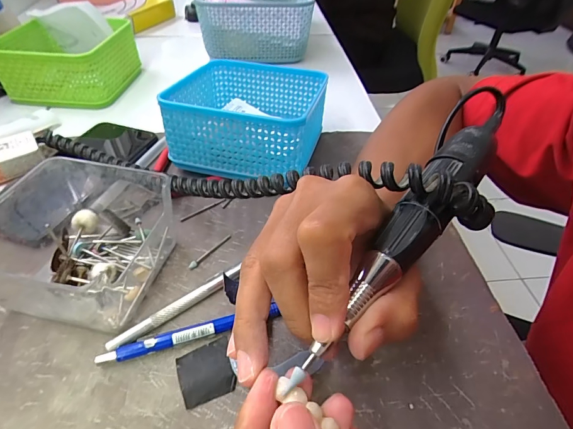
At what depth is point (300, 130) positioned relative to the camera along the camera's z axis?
0.281 metres

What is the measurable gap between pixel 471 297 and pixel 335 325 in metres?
0.157

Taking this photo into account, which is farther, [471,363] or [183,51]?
[183,51]

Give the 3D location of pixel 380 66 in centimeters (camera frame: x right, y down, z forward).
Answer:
(32.6, -51.4, 123.0)

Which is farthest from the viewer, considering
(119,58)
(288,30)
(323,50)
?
(323,50)

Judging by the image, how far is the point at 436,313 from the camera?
0.239 m

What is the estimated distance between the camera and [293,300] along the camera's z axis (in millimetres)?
148

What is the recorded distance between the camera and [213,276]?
252 mm

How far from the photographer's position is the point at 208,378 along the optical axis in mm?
203

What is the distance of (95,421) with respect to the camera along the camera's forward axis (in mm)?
189

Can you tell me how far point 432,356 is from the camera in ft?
0.713

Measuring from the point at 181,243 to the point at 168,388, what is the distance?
10.9 centimetres

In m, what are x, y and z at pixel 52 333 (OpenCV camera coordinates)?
(-0.147, 0.075, 0.223)

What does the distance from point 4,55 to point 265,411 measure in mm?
461

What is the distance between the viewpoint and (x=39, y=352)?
214mm

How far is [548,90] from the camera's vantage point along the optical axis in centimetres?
29.8

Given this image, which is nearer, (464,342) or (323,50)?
(464,342)

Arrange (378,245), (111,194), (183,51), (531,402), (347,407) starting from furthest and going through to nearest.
(183,51) > (111,194) > (531,402) > (378,245) > (347,407)

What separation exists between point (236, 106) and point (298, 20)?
0.184 metres

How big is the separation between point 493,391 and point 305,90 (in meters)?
0.310

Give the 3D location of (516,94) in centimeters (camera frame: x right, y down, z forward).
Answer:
(20.5, -10.7, 31.4)

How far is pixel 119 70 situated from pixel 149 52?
0.695 feet
